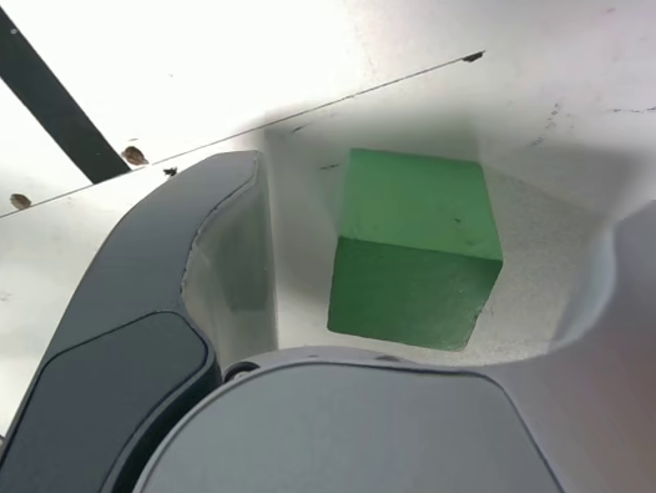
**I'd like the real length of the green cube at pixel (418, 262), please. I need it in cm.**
approx. 5.3 cm

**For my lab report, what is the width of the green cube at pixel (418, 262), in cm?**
approx. 3.6 cm

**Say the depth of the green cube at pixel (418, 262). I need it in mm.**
approx. 111 mm

